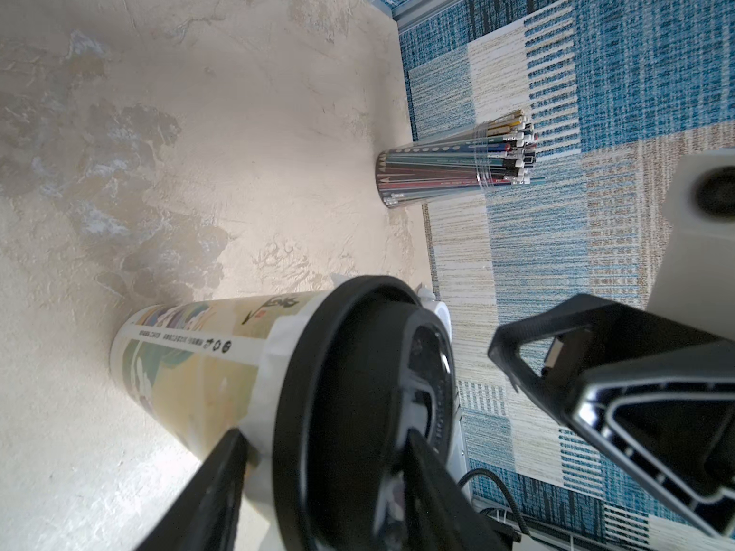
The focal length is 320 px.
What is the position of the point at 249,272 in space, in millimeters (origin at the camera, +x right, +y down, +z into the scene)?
(-108, -3, 278)

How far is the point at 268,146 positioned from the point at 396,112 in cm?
32.3

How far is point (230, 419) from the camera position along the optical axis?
9.0cm

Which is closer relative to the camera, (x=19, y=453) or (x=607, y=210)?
(x=19, y=453)

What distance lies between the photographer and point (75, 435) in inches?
6.53

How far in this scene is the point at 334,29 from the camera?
40.2cm

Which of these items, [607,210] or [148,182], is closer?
[148,182]

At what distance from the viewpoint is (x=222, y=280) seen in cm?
25.5

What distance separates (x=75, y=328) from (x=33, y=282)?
0.032 metres

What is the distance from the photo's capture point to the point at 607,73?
51.5 centimetres

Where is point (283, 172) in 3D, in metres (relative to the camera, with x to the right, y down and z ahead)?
(-0.089, -0.101, 0.320)

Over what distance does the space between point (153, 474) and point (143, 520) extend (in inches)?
1.02

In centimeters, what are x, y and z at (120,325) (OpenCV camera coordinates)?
(-16.0, 3.1, 18.7)

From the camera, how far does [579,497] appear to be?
718 mm

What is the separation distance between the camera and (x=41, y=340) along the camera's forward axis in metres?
0.153

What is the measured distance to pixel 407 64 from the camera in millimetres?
636

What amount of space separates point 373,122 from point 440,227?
283 mm

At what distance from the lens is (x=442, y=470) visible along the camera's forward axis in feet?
0.263

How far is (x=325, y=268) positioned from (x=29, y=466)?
0.279m

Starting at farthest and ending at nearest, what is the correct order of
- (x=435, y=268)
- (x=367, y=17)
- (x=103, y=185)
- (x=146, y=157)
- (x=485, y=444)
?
(x=485, y=444)
(x=435, y=268)
(x=367, y=17)
(x=146, y=157)
(x=103, y=185)

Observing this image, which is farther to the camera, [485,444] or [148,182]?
[485,444]

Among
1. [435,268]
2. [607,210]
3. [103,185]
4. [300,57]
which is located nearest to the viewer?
[103,185]

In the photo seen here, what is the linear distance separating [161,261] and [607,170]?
0.630m
